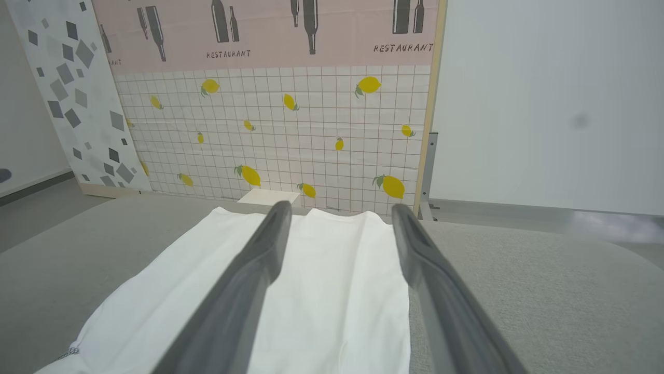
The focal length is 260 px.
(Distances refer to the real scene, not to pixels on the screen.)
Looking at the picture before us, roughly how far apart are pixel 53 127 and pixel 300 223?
179.1cm

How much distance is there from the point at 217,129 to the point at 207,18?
382 millimetres

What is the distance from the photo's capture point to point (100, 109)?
43.99 inches

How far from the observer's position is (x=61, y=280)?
0.328 meters

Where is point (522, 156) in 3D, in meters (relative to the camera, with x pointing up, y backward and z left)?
(0.117, -0.957, -0.720)

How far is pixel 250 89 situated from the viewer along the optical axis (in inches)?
36.14

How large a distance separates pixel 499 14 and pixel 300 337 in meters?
1.054

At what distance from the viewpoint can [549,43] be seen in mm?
796

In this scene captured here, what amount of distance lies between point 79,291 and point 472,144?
3.719 feet

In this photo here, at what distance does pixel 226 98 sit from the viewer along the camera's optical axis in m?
0.955

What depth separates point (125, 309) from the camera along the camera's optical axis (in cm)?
28.3

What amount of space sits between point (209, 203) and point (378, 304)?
401 mm

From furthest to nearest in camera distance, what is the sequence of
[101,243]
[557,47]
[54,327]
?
[557,47] → [101,243] → [54,327]

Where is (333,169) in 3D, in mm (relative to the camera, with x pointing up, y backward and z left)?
(65, -979, -7)

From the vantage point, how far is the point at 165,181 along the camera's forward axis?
3.989 ft

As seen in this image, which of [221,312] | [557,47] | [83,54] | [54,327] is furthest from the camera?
[83,54]

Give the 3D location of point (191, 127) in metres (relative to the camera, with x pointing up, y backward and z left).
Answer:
(0.245, -1.046, 0.582)

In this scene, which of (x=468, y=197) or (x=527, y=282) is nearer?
(x=527, y=282)

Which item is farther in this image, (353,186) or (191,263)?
(353,186)

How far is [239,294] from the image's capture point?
0.068m

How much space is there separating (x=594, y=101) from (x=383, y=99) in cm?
72.9

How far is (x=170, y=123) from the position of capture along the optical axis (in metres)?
1.060

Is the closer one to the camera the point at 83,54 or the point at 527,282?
the point at 527,282
